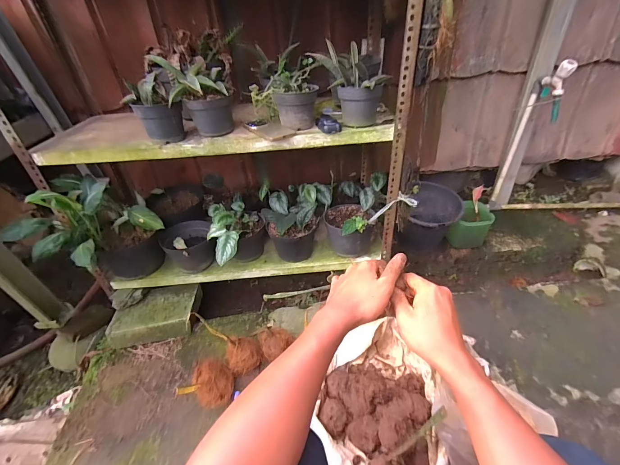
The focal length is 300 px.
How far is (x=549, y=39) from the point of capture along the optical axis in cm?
105.1

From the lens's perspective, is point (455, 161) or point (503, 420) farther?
point (455, 161)

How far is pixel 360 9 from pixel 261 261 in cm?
89.2

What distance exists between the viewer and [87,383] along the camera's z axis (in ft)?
2.982

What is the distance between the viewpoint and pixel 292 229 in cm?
101.6

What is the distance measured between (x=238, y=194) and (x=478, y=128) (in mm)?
1056

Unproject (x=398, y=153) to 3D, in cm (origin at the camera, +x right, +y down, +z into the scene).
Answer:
(23.9, -21.5, 81.7)

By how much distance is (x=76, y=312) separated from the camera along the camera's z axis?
3.503ft

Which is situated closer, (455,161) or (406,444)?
(406,444)

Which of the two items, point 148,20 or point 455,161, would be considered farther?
point 455,161

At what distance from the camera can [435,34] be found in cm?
63.2

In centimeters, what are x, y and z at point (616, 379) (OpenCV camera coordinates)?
(84.5, 40.5, 83.0)

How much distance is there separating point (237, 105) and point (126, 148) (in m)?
0.461

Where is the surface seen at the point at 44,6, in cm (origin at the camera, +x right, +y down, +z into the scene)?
(-80.4, -68.3, 91.0)

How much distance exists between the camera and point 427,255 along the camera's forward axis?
4.141 feet

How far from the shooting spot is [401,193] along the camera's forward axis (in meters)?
0.873

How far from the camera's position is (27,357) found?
1053 mm

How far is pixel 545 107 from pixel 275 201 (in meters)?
1.122

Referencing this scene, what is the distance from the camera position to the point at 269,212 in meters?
1.100

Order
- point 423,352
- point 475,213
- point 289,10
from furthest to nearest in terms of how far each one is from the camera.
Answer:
point 475,213, point 289,10, point 423,352

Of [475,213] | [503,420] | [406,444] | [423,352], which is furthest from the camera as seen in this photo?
[475,213]

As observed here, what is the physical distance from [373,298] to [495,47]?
121.0cm

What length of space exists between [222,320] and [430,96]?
3.851 feet
